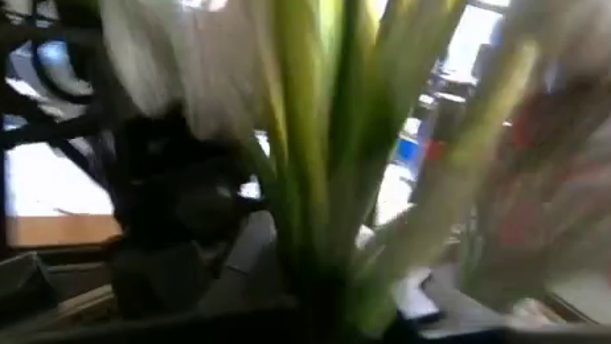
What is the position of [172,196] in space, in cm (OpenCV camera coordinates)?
(-5.1, 0.9, 16.3)

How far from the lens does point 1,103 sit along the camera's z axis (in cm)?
41.2

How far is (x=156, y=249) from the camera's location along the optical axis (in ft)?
0.53

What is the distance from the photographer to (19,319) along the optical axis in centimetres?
13.9

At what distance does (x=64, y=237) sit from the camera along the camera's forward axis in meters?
0.59

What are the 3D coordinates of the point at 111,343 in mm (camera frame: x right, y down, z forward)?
(-20, 18, 45)

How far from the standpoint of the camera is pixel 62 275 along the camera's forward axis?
0.52 m

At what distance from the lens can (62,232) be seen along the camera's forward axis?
60.4cm

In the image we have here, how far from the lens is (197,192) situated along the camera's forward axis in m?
0.17

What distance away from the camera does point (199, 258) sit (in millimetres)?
166

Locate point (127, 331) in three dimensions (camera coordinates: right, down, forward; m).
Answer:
(-0.019, 0.017, 0.045)

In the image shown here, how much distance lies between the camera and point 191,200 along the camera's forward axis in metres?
0.17
